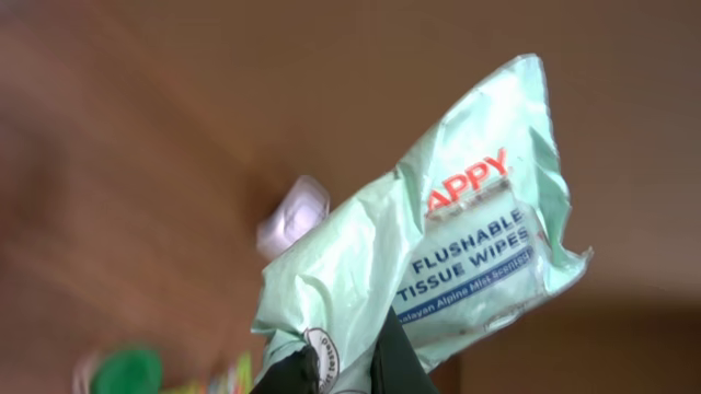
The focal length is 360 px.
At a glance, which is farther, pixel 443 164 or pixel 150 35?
pixel 150 35

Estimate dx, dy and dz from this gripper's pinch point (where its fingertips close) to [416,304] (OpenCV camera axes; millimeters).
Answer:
(19, -4, 2)

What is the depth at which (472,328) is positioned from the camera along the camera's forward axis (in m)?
0.102

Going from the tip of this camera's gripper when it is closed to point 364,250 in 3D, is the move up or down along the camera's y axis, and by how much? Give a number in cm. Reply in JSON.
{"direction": "up", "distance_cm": 2.3}

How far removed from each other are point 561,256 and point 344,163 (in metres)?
0.599

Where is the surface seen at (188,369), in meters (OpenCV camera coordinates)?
(-0.232, 0.246, 0.504)

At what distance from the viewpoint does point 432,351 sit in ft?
0.339

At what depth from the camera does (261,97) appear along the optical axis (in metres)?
0.629

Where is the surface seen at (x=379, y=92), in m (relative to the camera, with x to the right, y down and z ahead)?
(0.045, -0.166, 0.561)

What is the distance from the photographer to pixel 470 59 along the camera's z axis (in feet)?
1.605

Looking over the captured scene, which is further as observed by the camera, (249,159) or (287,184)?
(287,184)

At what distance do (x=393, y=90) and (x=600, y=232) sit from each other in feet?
1.535

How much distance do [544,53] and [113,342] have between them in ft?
2.191

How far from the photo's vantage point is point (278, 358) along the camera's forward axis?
0.212 feet

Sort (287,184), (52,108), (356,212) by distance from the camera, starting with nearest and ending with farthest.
(356,212), (52,108), (287,184)

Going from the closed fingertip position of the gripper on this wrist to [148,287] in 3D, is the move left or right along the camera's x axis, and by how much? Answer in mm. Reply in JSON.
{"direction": "left", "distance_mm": 285}

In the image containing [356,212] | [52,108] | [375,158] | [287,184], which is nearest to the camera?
[356,212]

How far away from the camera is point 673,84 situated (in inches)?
17.61

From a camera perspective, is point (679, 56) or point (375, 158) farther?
point (375, 158)

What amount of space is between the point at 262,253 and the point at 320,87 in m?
0.318

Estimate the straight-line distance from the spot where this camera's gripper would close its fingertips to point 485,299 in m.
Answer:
0.039

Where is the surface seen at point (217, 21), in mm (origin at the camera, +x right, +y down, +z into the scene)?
(-206, -273, 544)

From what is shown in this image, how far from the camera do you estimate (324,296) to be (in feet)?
0.226

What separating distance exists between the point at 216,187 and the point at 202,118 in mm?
136

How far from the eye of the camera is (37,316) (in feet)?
1.317

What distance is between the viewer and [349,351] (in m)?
0.071

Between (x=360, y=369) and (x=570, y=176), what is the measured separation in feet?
2.057
